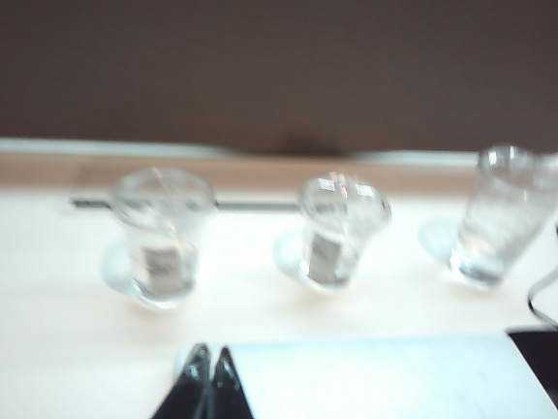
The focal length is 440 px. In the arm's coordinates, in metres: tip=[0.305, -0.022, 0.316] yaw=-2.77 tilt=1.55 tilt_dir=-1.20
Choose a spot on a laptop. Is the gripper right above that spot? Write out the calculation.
Laptop: pixel (375, 376)
Where the gripper would land: below the picture
Offset right in the picture ~ 0.131 m
Offset up in the picture ~ 0.196 m
Picture right, in the arm's axes = (cos(yaw), sin(yaw)) = (cos(-2.77), sin(-2.77)) = (-0.932, -0.363)
Picture up, in the arm's axes = (-sin(yaw), cos(yaw)) = (0.363, -0.932)
Move = offset right * picture right + offset up * picture up = 0.131 * (-0.932, -0.363) + 0.196 * (0.363, -0.932) = (-0.051, -0.230) m
New position = tip + move = (0.305, -0.022) + (-0.051, -0.230) = (0.254, -0.252) m
Length of the move = sqrt((-0.051)**2 + (-0.230)**2) = 0.236 m
Lined up (within 0.02 m)? 0.236 >= 0.02, so no
